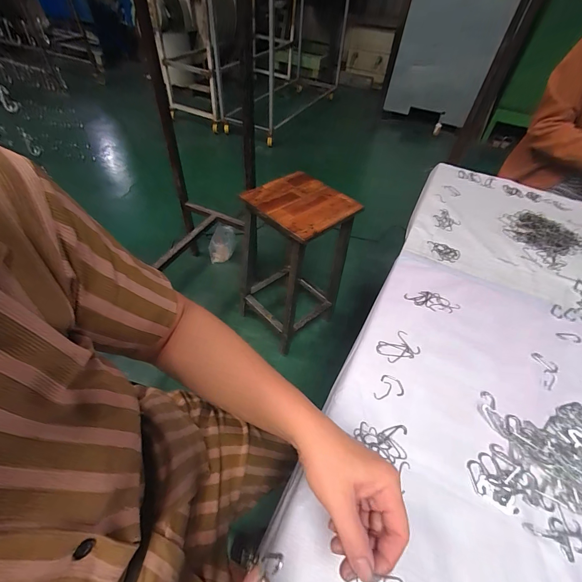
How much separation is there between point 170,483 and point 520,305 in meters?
0.596

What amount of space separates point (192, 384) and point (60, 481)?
0.496ft

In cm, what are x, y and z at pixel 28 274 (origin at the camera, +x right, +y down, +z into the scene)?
(-15.3, -1.0, 18.1)

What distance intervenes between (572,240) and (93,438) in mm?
894

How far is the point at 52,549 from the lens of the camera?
0.177 metres

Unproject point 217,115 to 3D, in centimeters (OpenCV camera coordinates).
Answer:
(-59.7, -143.8, 253.5)

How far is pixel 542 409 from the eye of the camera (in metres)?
0.421

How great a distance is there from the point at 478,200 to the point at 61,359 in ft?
2.926

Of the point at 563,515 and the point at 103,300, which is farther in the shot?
the point at 563,515

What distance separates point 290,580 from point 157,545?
0.129 m

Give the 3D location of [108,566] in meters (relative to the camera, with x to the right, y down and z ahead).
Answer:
(-0.121, 0.183, 0.206)

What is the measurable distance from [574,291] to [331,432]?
599 mm

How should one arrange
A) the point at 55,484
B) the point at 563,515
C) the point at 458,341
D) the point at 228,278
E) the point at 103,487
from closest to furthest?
the point at 55,484 → the point at 103,487 → the point at 563,515 → the point at 458,341 → the point at 228,278

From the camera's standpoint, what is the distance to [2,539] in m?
0.159

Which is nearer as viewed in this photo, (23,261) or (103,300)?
(23,261)

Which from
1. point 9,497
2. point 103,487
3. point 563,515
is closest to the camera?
point 9,497

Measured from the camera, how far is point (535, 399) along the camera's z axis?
0.430m

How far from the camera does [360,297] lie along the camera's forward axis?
182.1cm

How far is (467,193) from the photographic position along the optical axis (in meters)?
0.796

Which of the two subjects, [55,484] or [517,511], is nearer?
[55,484]

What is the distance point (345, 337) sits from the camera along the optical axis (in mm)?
1345

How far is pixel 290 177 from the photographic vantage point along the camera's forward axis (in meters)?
1.083

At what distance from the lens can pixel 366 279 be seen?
1.812m
